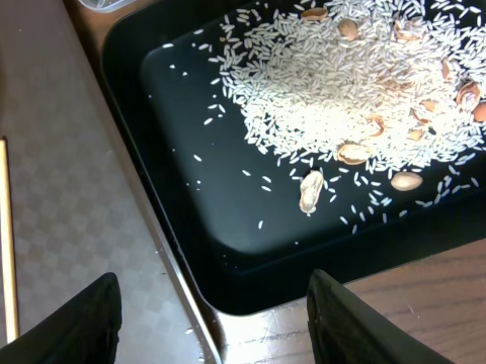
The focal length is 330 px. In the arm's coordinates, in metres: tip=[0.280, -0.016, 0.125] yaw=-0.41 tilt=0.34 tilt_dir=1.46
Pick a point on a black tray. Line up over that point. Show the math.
Black tray: pixel (252, 264)
Where the gripper would land: (228, 210)
Offset right in the image ≈ 0.018 m
Offset up in the image ≈ -0.038 m
Image right, in the arm's axes = (cos(yaw), sin(yaw)) = (cos(-0.41), sin(-0.41)) = (0.917, -0.399)
Image up, in the arm's axes = (-sin(yaw), cos(yaw)) = (0.399, 0.917)
Move = offset right × image right + offset up × image up = 0.018 × (0.917, -0.399) + (-0.038) × (0.399, 0.917) = (0.001, -0.042) m
Target = tip + move = (0.280, -0.016) + (0.001, -0.042) = (0.281, -0.058) m
Distance to move = √(0.001² + (-0.042)²) = 0.042 m
Already lined up (within 0.02 m)? 0.042 ≥ 0.02, so no
